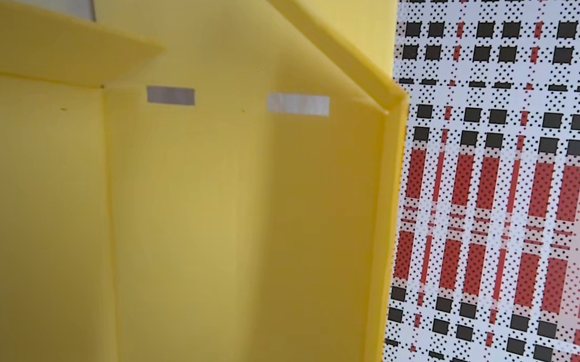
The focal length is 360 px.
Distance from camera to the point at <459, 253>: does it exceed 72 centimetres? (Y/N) N
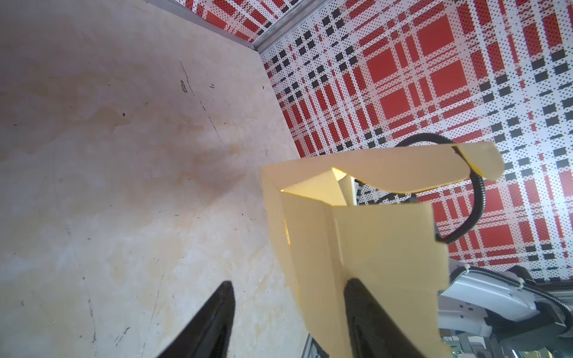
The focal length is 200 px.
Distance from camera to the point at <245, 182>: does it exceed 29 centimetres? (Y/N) Y
